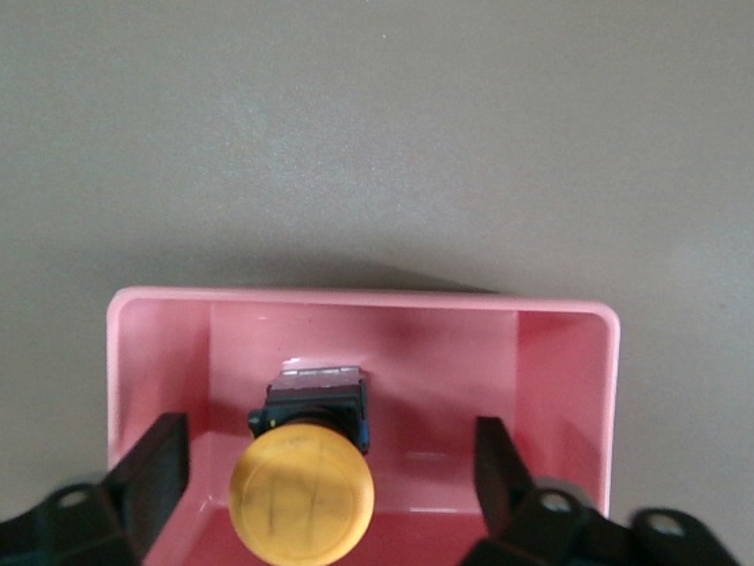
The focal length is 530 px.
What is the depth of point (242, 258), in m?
0.219
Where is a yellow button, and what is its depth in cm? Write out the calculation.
Position in the image: (303, 484)
Edges: (229, 495), (372, 495)
Span in the image = 372 - 229 = 143 px
Actual span ≈ 3.8 cm
Distance from the camera = focal length * actual span / span in the image = 530 * 3.8 / 143 = 14.1 cm
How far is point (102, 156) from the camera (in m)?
0.216
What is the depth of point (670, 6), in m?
0.218
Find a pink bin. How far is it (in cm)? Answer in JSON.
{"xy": [445, 358], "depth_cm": 22.0}
